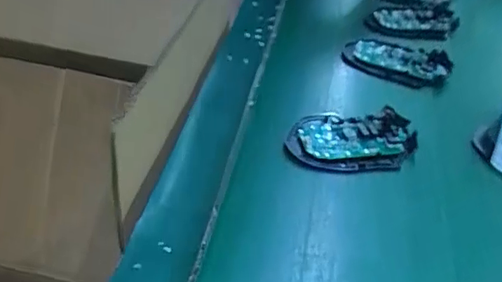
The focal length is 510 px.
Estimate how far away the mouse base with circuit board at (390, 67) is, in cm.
56.8
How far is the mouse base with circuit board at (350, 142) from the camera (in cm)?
45.3
